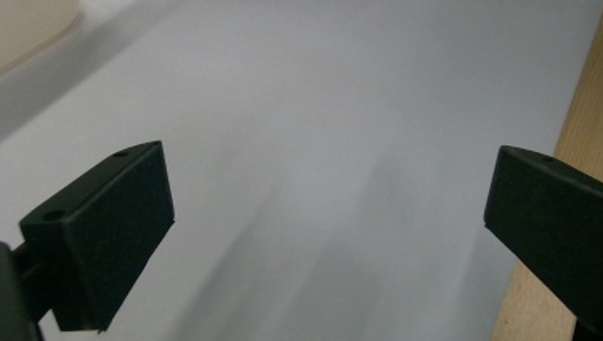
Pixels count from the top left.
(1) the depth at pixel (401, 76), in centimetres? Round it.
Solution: 18 cm
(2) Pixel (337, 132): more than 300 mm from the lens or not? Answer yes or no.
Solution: no
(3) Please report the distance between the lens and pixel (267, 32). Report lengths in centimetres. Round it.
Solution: 20 cm
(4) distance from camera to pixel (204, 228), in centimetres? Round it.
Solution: 14 cm
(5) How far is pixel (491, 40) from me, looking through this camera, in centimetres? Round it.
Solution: 20 cm
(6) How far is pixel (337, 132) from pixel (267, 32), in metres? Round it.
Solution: 0.08 m
